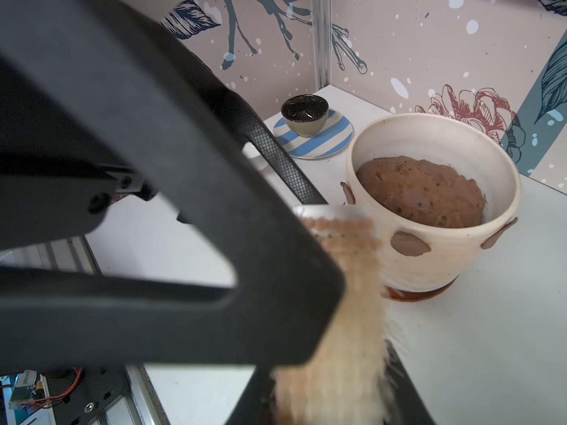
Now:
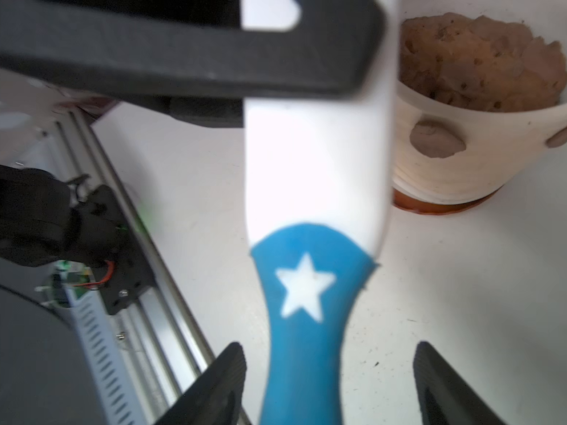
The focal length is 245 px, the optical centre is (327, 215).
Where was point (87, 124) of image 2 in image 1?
hidden
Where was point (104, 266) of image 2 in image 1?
[70, 375]
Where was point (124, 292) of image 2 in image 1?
[90, 406]
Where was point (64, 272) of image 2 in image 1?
[9, 388]
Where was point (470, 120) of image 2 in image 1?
[430, 232]
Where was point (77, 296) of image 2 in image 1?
[20, 419]
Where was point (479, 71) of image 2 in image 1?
[428, 195]
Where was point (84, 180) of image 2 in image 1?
hidden
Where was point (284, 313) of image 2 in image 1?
moved
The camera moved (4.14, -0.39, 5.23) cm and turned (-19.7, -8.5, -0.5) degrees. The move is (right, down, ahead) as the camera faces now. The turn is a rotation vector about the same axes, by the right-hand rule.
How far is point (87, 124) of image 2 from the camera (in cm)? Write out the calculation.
Same point in image 1: hidden, so can't triangulate
Estimated depth ≈ 46.8 cm
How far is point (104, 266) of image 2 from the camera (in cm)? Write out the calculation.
Same point in image 1: (70, 375)
Lens distortion: small, but non-square pixels can throw off triangulation
Estimated depth ≈ 34.8 cm
